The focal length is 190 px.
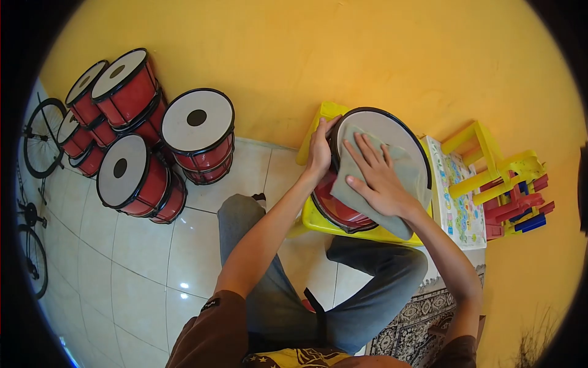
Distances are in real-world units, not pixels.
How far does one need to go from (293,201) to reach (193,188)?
0.68m

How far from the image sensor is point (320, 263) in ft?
2.77

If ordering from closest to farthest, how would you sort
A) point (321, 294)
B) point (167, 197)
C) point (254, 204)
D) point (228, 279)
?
1. point (228, 279)
2. point (254, 204)
3. point (167, 197)
4. point (321, 294)

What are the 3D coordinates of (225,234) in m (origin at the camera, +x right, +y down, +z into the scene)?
(-0.153, 0.086, 0.333)

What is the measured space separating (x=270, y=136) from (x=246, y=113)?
19.3 centimetres

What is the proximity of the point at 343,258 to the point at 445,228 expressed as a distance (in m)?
0.45

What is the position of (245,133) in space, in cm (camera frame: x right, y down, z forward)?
(-29.4, -27.7, 87.6)

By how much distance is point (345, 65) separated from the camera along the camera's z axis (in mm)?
499

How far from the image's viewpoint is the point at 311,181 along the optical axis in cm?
33.5

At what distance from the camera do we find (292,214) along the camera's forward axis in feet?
1.09

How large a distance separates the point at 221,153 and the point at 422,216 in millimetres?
672

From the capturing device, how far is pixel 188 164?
0.58 meters

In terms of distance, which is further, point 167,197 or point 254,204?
point 167,197

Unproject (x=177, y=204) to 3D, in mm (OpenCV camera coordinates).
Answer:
(-575, 70, 709)

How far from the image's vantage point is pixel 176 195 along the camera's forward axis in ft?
2.35

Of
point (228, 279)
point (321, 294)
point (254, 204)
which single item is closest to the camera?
point (228, 279)

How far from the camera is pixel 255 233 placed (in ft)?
0.99

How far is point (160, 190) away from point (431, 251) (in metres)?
0.78

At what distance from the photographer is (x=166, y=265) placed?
27.57 inches

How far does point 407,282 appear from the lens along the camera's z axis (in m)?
0.41

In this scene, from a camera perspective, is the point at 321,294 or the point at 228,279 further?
the point at 321,294

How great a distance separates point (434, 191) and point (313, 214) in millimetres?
502
